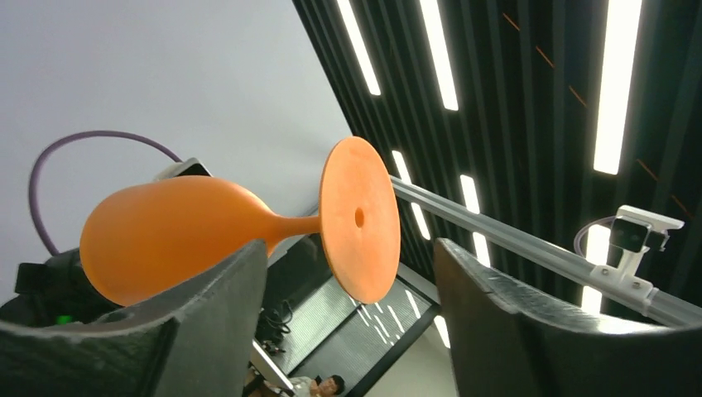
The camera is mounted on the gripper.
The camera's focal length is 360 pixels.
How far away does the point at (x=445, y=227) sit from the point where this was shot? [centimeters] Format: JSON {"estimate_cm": 351.2}
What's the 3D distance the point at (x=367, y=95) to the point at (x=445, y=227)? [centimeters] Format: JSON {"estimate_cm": 148.9}
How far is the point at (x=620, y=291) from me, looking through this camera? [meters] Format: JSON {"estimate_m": 0.508}
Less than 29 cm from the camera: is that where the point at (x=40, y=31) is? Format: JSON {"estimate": false}
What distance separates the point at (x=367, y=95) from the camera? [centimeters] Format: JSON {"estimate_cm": 297.4}
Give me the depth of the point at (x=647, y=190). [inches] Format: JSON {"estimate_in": 66.6}
